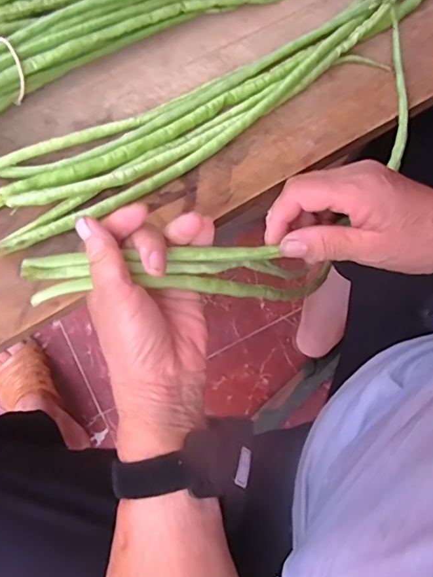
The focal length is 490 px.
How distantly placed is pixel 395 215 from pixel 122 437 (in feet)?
0.685

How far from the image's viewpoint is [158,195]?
0.375 metres

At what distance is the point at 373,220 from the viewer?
0.996ft

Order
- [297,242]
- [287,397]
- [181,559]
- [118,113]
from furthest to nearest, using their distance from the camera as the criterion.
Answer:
[287,397]
[118,113]
[297,242]
[181,559]

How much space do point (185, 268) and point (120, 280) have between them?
5.3 cm

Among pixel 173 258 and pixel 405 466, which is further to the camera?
pixel 173 258

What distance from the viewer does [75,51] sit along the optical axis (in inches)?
14.32

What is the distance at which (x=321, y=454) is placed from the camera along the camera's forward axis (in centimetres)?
36.1

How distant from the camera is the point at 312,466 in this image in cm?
36.1

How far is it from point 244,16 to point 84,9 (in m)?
0.151

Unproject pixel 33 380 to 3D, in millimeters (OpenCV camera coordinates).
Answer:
(-267, 132, 701)

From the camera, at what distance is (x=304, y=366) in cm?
81.7

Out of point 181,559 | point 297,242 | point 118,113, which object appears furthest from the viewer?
point 118,113

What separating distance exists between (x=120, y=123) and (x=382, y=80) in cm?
23.5

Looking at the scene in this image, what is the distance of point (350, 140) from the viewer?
403 mm

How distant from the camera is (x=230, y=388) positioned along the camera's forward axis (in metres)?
0.813

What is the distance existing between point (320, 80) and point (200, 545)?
36.9 centimetres

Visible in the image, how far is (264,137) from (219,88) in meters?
0.055

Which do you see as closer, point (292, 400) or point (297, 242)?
point (297, 242)

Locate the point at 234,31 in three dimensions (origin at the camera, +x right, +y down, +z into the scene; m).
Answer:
(0.016, -0.234, 0.427)

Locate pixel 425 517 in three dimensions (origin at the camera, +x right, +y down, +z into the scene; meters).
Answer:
(0.092, 0.102, 0.237)

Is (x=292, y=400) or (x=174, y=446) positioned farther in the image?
(x=292, y=400)

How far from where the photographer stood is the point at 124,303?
283 millimetres
